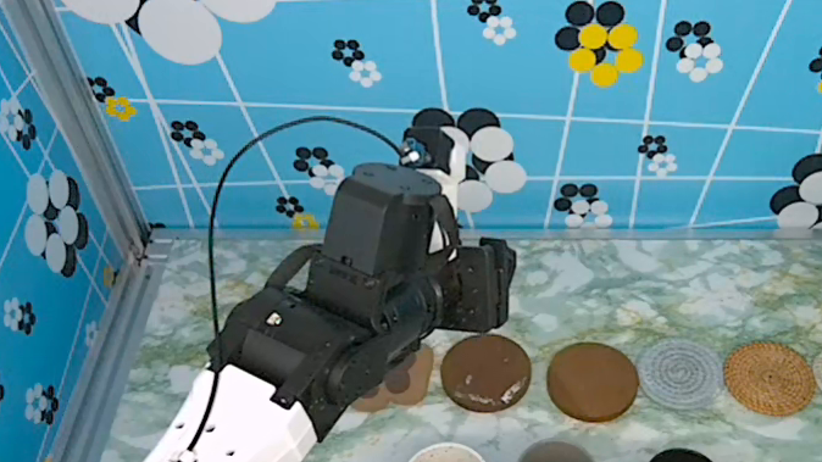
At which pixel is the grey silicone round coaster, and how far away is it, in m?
(681, 372), 1.079 m
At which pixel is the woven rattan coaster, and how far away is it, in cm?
(770, 379), 107.1 cm
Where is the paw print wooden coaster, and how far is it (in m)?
(405, 378), 1.071 m
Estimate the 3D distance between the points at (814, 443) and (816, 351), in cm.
12.3
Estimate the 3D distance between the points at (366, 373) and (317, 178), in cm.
72.9
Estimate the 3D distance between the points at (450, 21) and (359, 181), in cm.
55.3
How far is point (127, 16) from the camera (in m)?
1.02
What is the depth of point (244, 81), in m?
1.09
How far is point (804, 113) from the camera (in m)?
1.13
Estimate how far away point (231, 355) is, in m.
0.50
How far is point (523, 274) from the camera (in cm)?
118.6
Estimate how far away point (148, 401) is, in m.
1.06
